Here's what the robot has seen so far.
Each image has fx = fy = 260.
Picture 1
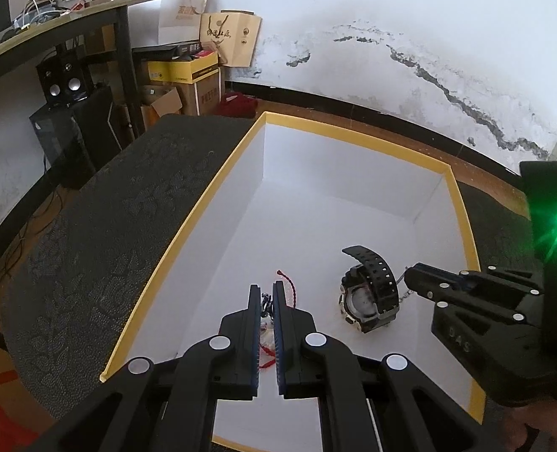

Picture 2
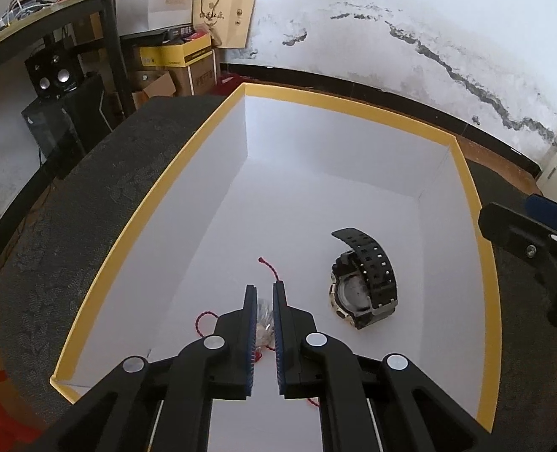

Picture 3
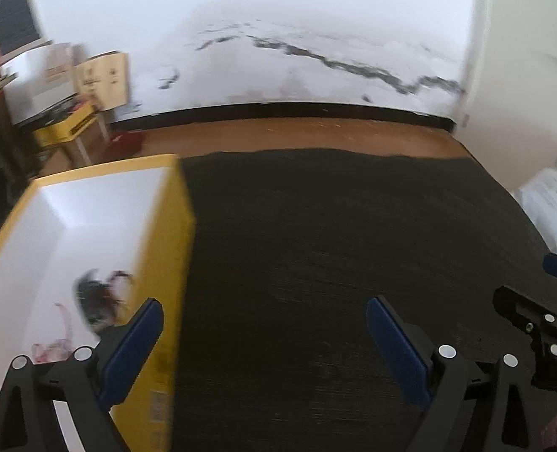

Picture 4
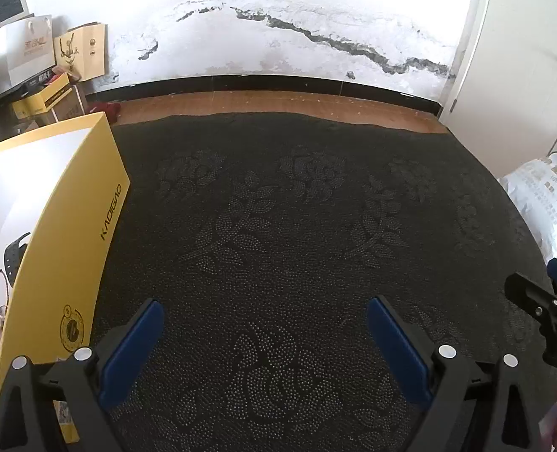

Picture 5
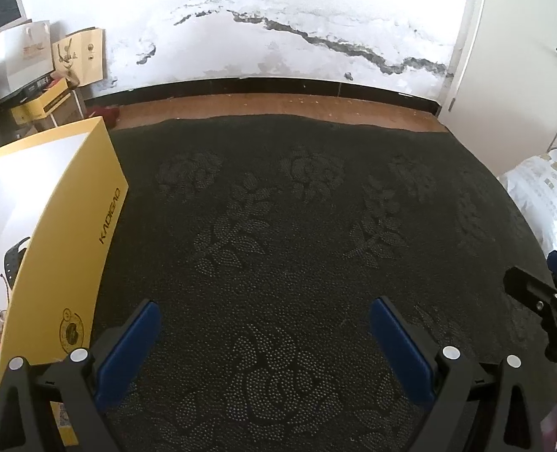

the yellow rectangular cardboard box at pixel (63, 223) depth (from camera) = 15.3 centimetres
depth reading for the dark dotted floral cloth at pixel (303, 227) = 27.7 centimetres
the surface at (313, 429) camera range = 15.6 centimetres
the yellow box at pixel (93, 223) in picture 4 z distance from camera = 20.0 centimetres
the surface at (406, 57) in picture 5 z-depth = 126.4 centimetres
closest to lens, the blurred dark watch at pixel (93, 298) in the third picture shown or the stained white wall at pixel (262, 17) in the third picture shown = the blurred dark watch
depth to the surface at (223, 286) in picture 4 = 22.7 centimetres
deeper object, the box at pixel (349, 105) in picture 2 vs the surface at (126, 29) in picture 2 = the surface at (126, 29) in picture 2
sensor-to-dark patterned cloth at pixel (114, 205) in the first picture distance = 31.4 centimetres
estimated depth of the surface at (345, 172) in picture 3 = 42.6 centimetres
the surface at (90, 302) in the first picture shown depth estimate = 22.3 centimetres
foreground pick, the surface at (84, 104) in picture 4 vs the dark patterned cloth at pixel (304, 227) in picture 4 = the dark patterned cloth at pixel (304, 227) in picture 4
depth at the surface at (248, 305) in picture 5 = 21.9 centimetres
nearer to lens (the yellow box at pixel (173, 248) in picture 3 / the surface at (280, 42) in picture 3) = the yellow box at pixel (173, 248) in picture 3
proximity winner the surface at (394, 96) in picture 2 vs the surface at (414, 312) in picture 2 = the surface at (414, 312) in picture 2
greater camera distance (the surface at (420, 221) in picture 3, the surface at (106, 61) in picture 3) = the surface at (106, 61) in picture 3
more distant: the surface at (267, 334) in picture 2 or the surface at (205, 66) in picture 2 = the surface at (205, 66) in picture 2
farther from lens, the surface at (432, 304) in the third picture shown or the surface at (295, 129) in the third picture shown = the surface at (295, 129) in the third picture shown
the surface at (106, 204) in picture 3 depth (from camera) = 30.2 centimetres
